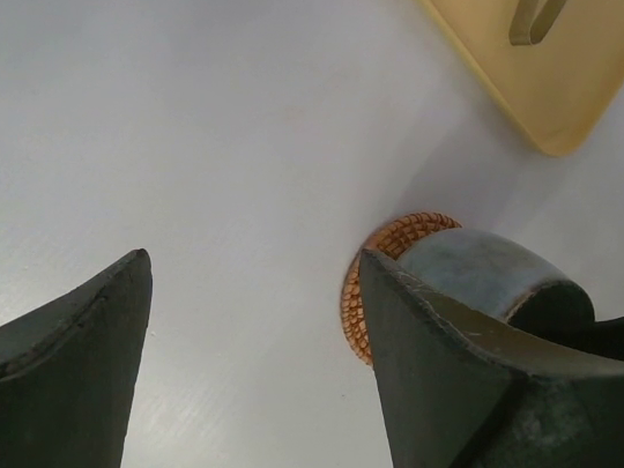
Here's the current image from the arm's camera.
fingertip-to-cork coaster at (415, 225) distance = 18.2cm
